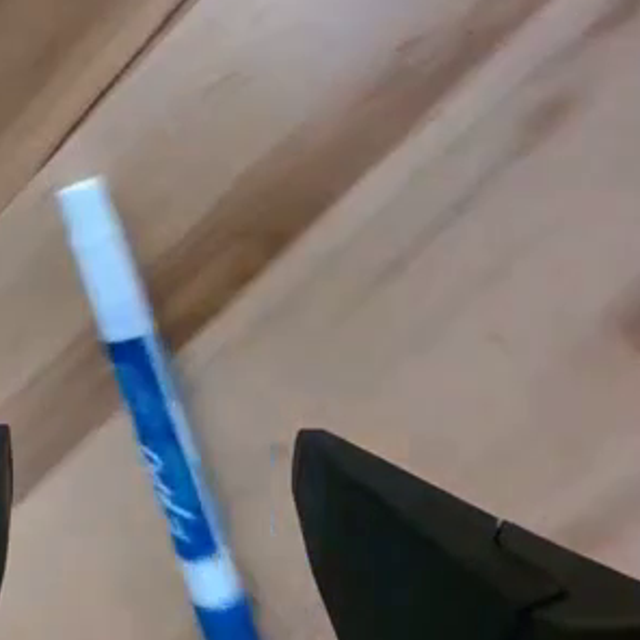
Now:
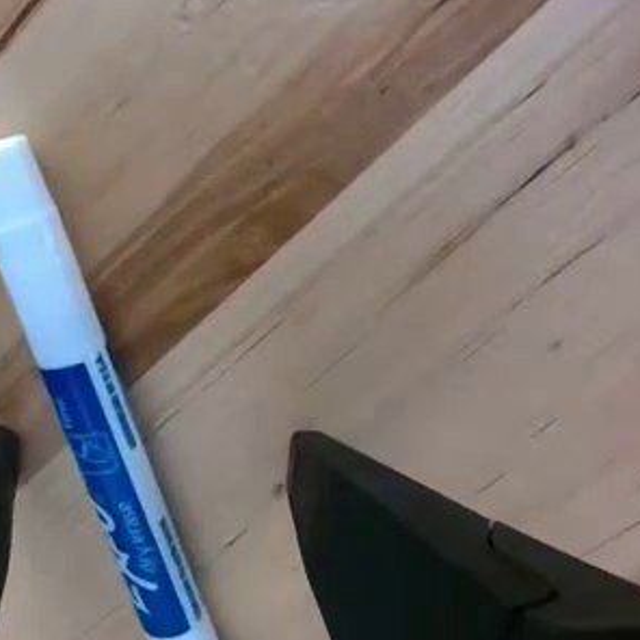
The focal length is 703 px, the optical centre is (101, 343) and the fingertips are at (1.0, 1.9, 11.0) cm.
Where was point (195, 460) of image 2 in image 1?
[222, 414]
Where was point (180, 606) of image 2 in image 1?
[210, 536]
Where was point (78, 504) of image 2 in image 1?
[132, 446]
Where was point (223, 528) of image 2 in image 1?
[240, 470]
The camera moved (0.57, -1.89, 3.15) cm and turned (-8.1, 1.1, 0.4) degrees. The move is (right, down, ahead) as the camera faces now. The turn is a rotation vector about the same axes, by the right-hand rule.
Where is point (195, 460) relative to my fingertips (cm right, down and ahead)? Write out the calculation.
In image 1: (222, 414)
Lens distortion: small
With the camera's turn undone = (222, 414) rotated by (8.1, -1.1, -0.4) degrees = (208, 313)
Parallax in y = 313 − 460 = -147 px
Pixels from centre = 313 − 343 = -30 px
Depth = (focal length × move down − pixels from centre × move ahead) ÷ parallax = (703 × (-1.89) − (-30) × 3.15) ÷ (-147) = (-1328.67 − (-94.5)) ÷ (-147) = -1234.17 ÷ (-147) = 8.4 cm
Right of the camera = (x − centre x) × depth ÷ focal length = (195 − 101) × 8.4 ÷ 703 = 1.1 cm
Down from the camera = (y − centre y) × depth ÷ focal length = (460 − 343) × 8.4 ÷ 703 = 1.4 cm
From the fingertips = (right, down, depth) − fingertips = (1.1, 1.4, 8.4) − (1.0, 1.9, 11.0) = (0.1, -0.5, -2.6) cm
If I closed now, would that point be between the fingertips? maybe
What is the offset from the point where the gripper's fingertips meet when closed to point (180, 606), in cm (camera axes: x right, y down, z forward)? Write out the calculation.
In image 1: (210, 536)
Lens distortion: small
With the camera's turn undone = (210, 536) rotated by (8.1, -1.1, -0.4) degrees = (194, 431)
Parallax in y = 431 − 606 = -175 px
Pixels from centre = 431 − 343 = 88 px
Depth = (focal length × move down − pixels from centre × move ahead) ÷ parallax = (703 × (-1.89) − 88 × 3.15) ÷ (-175) = (-1328.67 − 277.2) ÷ (-175) = -1605.87 ÷ (-175) = 9.2 cm
Right of the camera = (x − centre x) × depth ÷ focal length = (180 − 101) × 9.2 ÷ 703 = 1.0 cm
Down from the camera = (y − centre y) × depth ÷ focal length = (606 − 343) × 9.2 ÷ 703 = 3.4 cm
From the fingertips = (right, down, depth) − fingertips = (1.0, 3.4, 9.2) − (1.0, 1.9, 11.0) = (0.0, 1.5, -1.8) cm
If I closed now, would that point be between the fingertips? yes
